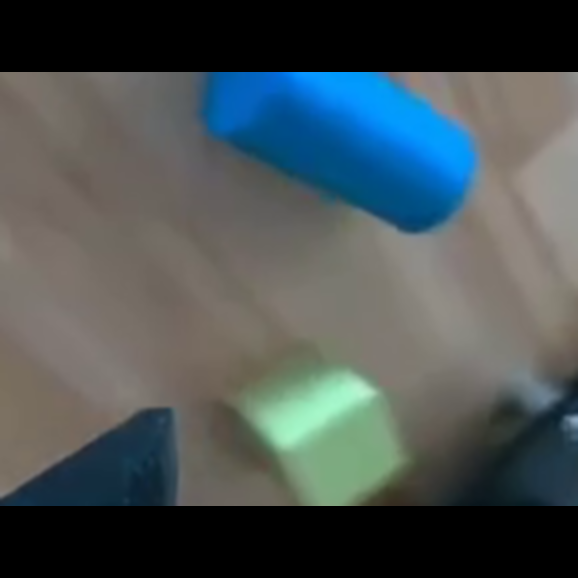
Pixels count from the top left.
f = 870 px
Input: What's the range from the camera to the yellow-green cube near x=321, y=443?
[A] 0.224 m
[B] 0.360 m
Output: A
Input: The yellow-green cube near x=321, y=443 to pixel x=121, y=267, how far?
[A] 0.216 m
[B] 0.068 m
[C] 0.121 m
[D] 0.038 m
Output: B
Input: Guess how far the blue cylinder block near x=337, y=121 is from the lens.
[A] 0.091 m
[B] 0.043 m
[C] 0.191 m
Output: C
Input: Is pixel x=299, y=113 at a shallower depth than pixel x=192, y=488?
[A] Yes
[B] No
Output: A
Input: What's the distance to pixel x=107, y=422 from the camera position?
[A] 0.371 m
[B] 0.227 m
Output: B
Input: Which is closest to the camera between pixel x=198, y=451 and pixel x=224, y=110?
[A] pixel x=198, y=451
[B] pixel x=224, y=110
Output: B
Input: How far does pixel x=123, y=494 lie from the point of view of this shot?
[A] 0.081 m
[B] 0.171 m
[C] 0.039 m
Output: A
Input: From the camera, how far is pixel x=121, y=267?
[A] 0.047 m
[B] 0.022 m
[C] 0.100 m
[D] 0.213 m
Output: D
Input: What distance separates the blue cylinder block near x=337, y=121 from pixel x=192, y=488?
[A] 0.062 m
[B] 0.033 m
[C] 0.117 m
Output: C
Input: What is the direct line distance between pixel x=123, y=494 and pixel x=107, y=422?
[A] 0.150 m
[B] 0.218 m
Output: A
